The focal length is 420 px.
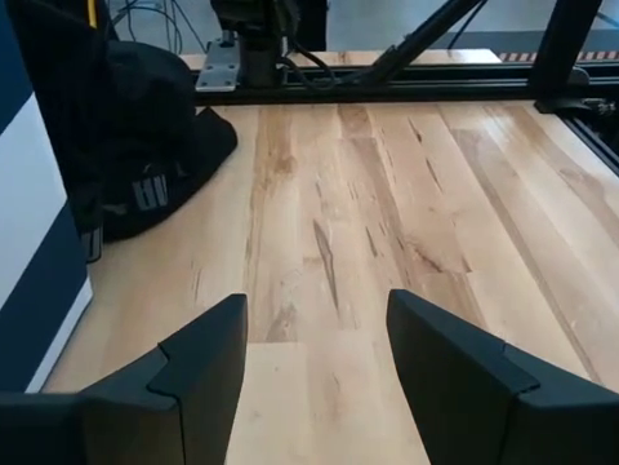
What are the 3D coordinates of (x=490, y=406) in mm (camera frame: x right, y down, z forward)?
(27, 26, 64)

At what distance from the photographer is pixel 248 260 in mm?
336

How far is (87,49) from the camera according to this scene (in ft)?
0.921

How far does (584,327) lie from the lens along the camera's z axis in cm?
29.5

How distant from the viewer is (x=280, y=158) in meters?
0.447

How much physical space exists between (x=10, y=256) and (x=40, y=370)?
0.273ft

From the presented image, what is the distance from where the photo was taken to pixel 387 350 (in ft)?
0.915

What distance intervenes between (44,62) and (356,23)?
3083mm

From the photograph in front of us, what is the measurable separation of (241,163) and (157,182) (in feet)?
0.362

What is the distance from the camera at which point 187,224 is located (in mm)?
366

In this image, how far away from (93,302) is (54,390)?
0.069 meters

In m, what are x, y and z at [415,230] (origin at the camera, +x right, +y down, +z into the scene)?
(0.091, -0.002, 0.367)

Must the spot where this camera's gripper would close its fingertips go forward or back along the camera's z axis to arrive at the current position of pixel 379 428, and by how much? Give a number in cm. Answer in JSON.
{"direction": "forward", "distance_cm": 13.1}

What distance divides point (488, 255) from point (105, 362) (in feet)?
0.975

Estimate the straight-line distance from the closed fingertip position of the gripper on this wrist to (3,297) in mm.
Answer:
174

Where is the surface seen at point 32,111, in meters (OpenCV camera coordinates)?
(-0.140, -0.061, 0.202)

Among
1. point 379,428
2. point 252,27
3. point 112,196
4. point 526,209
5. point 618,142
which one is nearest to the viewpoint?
point 379,428

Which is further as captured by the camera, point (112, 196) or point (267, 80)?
point (267, 80)

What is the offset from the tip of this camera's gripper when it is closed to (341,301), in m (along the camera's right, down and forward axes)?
(0.019, 0.030, 0.197)

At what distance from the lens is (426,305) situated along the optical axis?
93 millimetres

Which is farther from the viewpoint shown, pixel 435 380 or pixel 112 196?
pixel 112 196

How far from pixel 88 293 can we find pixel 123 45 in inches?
7.39

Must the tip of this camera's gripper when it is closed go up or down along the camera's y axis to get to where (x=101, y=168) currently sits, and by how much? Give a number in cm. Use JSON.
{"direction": "up", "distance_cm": 6.9}

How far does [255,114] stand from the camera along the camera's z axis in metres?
0.518

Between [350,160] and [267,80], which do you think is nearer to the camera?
[350,160]

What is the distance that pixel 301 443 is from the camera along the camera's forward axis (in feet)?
0.762

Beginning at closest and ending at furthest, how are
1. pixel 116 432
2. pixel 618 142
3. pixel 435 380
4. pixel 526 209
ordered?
pixel 116 432 → pixel 435 380 → pixel 526 209 → pixel 618 142
